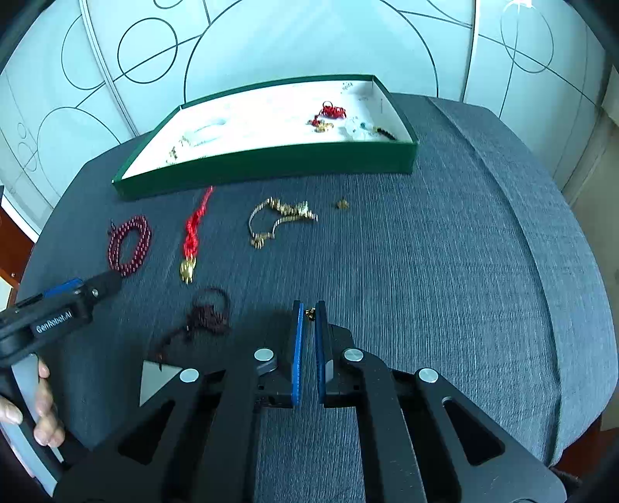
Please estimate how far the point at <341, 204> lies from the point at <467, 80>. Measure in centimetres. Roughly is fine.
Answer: 42
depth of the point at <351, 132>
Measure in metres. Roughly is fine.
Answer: 0.23
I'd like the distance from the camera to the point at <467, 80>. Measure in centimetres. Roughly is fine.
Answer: 29
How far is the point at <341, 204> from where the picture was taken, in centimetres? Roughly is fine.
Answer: 18
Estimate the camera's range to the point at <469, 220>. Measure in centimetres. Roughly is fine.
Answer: 16
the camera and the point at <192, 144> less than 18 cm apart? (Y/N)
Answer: N.
